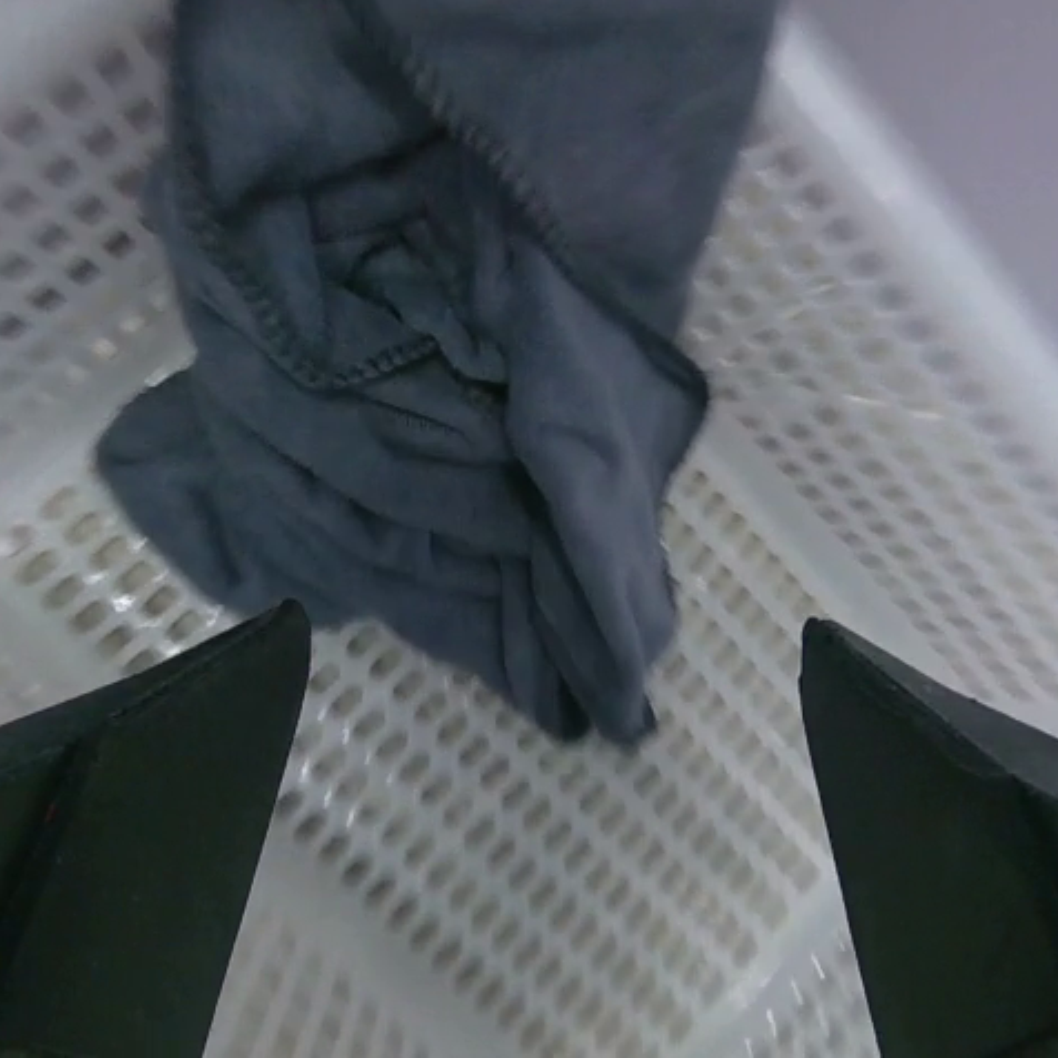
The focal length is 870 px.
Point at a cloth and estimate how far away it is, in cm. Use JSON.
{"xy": [434, 203], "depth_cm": 19.7}
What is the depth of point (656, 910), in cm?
27.8
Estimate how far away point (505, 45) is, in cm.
16.8
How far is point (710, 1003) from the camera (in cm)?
28.5
